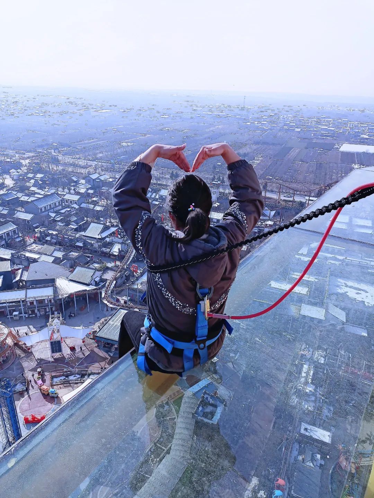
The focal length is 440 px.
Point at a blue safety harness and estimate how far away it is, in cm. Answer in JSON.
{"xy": [182, 344], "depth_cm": 164.0}
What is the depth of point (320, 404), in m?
1.726
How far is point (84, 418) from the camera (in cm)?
165.3
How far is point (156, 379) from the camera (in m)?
1.789
